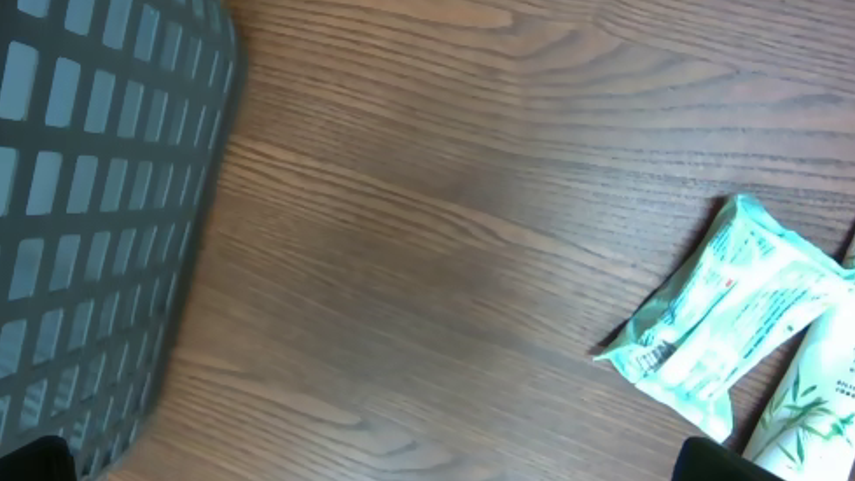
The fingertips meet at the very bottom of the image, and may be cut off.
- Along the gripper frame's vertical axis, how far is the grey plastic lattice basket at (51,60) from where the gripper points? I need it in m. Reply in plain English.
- Move 0.050 meters up.
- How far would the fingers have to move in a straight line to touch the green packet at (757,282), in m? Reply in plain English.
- Distance is 0.307 meters.
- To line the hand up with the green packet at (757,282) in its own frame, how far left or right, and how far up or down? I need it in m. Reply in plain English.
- You'd move 0.218 meters to the right and 0.070 meters down.
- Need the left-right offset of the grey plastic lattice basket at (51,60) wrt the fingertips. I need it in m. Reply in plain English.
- About 0.113 meters to the left.
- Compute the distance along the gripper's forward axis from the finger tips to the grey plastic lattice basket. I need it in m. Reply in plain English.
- 0.147 meters along the approach axis.
